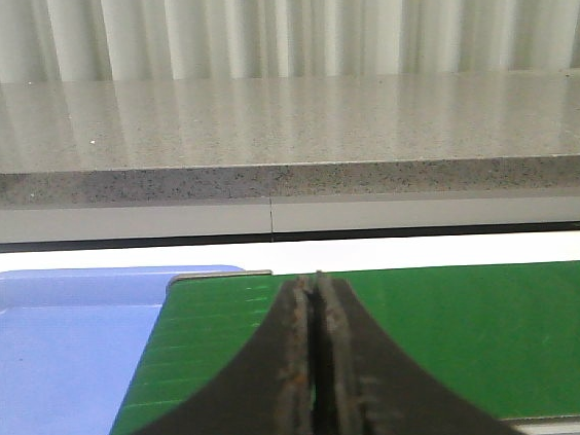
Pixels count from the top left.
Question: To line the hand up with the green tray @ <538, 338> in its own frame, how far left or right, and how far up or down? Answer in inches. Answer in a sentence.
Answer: To line the gripper up with the green tray @ <538, 338> in its own frame, it should move 5.4 inches right and 4.4 inches down.

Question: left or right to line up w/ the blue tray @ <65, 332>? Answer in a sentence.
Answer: In the photo, the blue tray @ <65, 332> is found to the left of the gripper.

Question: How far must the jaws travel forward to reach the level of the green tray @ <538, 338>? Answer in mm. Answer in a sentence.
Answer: In the gripper's forward direction, the gap from the tips to the green tray @ <538, 338> measures 157 millimetres.

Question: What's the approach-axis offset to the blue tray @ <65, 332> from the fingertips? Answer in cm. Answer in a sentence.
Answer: Along the gripper's pointing direction, the blue tray @ <65, 332> lies ahead of the fingertips by 24.9 centimetres.

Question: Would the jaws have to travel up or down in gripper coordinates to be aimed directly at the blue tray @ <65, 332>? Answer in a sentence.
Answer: In the end effector's frame, pointing straight at the blue tray @ <65, 332> requires the gripper to move down.

